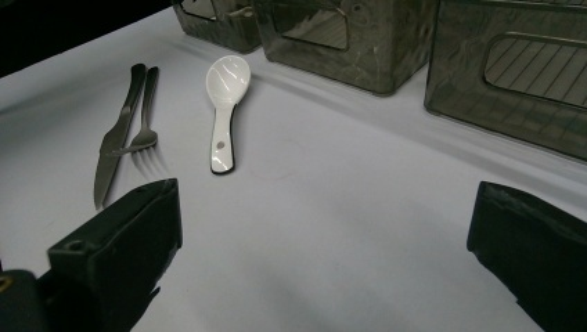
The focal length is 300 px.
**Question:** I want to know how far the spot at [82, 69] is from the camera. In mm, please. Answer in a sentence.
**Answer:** The spot at [82, 69] is at a depth of 405 mm.

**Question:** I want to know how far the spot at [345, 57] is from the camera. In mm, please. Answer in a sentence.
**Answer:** The spot at [345, 57] is at a depth of 234 mm.

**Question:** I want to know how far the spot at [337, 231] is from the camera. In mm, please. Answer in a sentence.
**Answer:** The spot at [337, 231] is at a depth of 159 mm.

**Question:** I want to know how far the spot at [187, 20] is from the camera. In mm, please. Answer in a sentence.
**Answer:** The spot at [187, 20] is at a depth of 385 mm.

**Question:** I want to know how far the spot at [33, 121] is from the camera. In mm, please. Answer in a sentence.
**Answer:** The spot at [33, 121] is at a depth of 328 mm.

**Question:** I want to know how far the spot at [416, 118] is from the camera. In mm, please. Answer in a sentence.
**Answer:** The spot at [416, 118] is at a depth of 207 mm.

